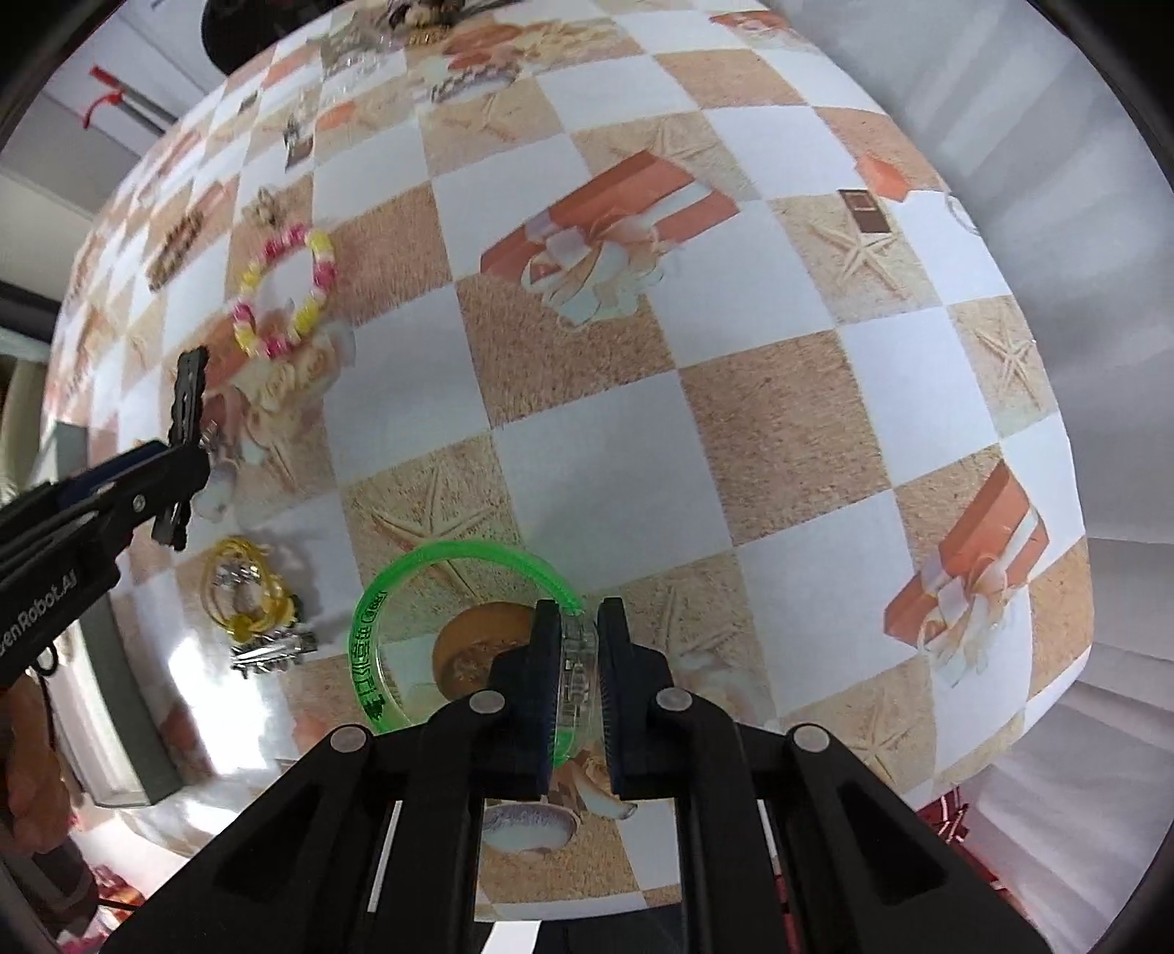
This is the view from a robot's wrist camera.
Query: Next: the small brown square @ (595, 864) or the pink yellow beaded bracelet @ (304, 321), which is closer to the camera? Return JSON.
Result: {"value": "small brown square"}
